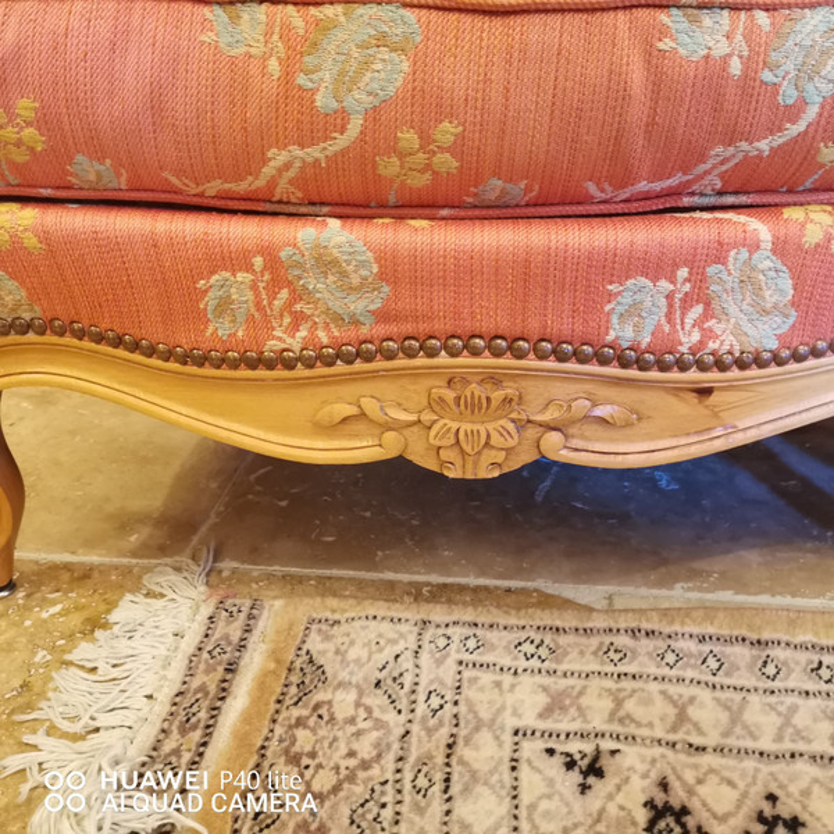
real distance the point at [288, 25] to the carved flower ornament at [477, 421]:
22.1 cm
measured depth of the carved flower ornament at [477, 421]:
62.4 cm
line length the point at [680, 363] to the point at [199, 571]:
33.7 cm
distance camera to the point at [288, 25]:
56.3 cm
